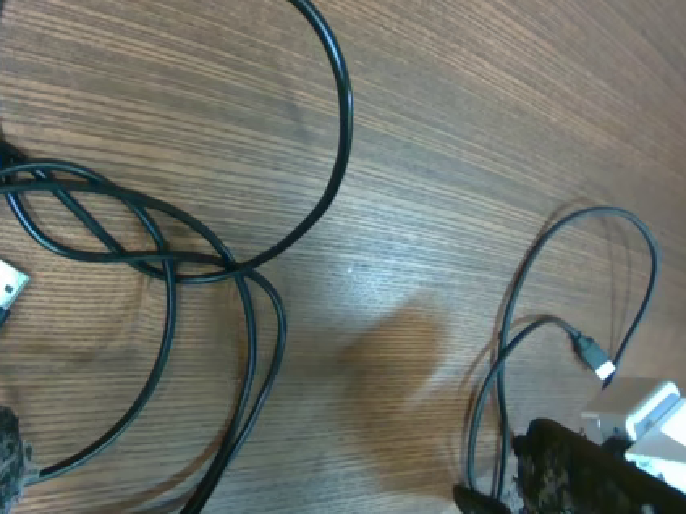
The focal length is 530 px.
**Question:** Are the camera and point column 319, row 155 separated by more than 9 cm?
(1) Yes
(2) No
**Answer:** 1

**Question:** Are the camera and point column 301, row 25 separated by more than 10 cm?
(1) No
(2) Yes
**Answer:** 2

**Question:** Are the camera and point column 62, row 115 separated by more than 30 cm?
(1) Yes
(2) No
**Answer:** 2

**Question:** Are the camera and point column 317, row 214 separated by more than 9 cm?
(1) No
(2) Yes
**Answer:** 2

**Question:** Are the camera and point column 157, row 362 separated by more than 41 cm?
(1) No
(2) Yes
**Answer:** 1

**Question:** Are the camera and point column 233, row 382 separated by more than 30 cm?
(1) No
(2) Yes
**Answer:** 1

